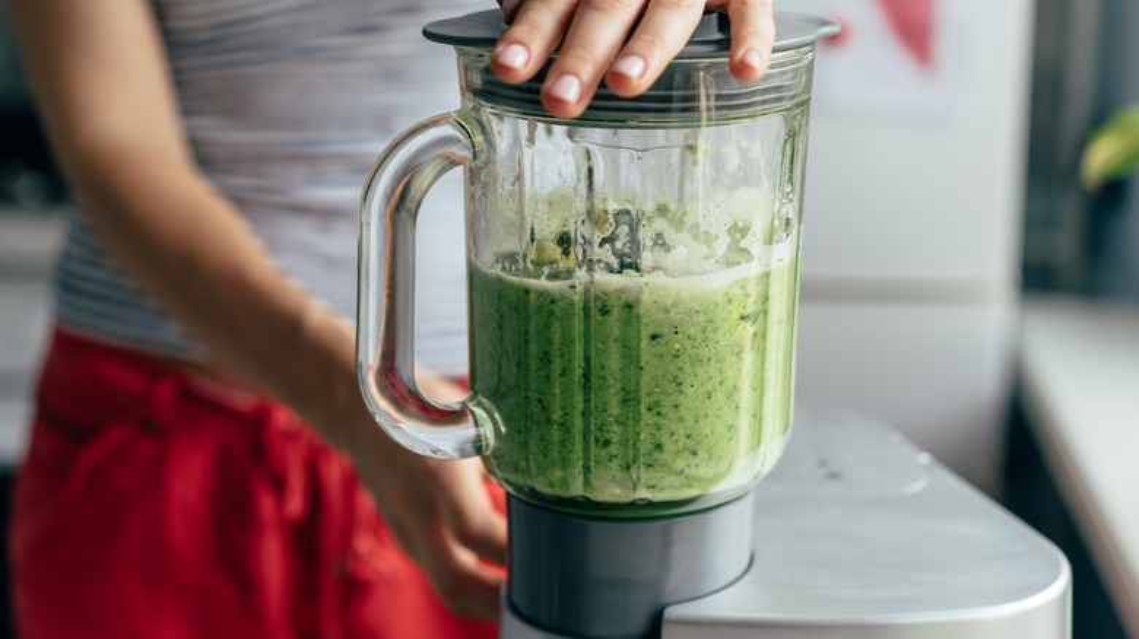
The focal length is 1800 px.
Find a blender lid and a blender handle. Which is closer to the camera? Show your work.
Blender lid: at (695, 47), depth: about 67.9 cm
Blender handle: at (397, 288), depth: about 75.3 cm
Depths: 67.9 < 75.3
Closer: blender lid
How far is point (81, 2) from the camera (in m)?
1.041
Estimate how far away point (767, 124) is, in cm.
72.1
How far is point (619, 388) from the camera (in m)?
0.715
